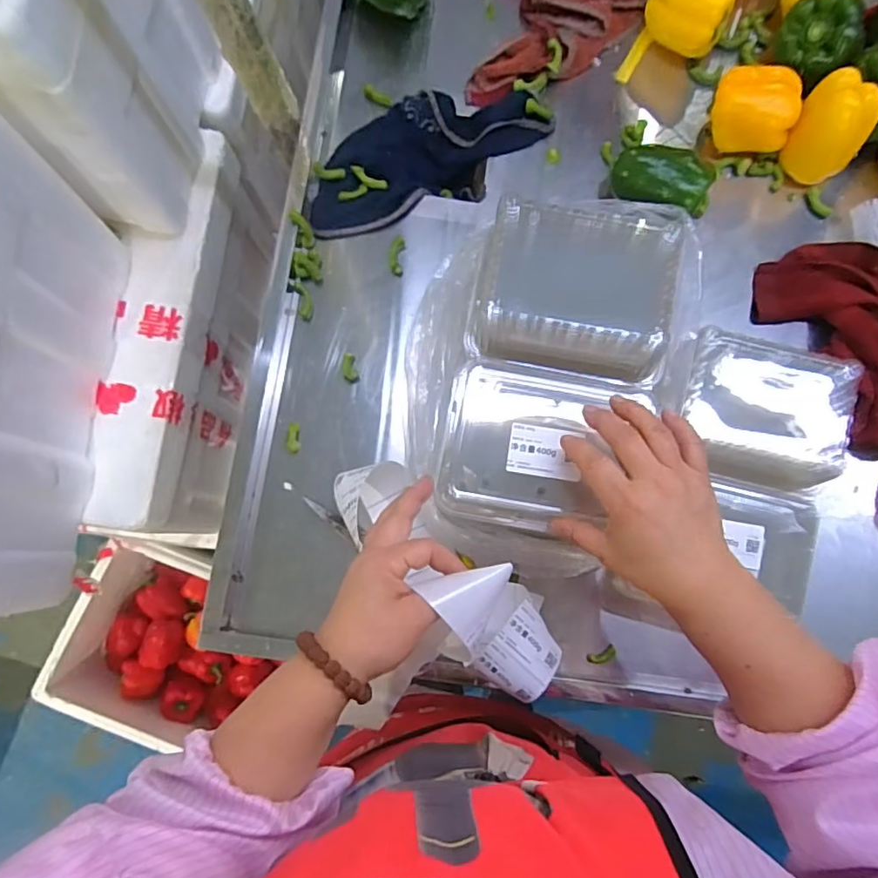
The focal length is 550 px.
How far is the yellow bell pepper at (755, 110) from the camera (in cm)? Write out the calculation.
Endpoints: (709, 110), (802, 110)
Real size ≈ 9.9 cm
Apparent size = 802 - 709 = 93 px
Depth = focal length × real size / apparent size = 550 × 9.9 / 93 = 58.5 cm
